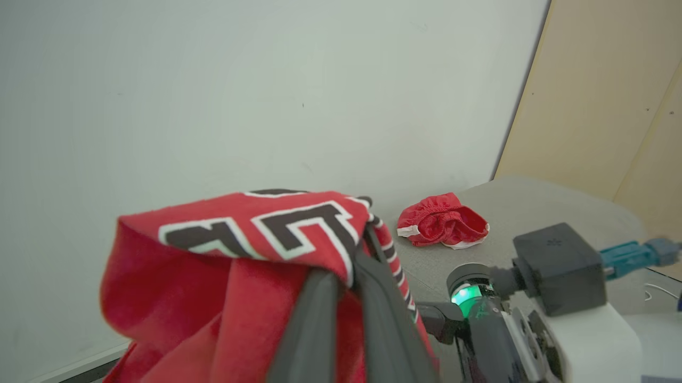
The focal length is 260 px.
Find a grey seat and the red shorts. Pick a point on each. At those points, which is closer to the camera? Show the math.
Grey seat: at (533, 201), depth ≈ 78.1 cm
Red shorts: at (442, 221), depth ≈ 54.0 cm
Depths: 54.0 < 78.1
Closer: red shorts
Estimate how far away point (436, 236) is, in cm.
54.5
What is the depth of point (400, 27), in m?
0.74
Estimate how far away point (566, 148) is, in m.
1.24
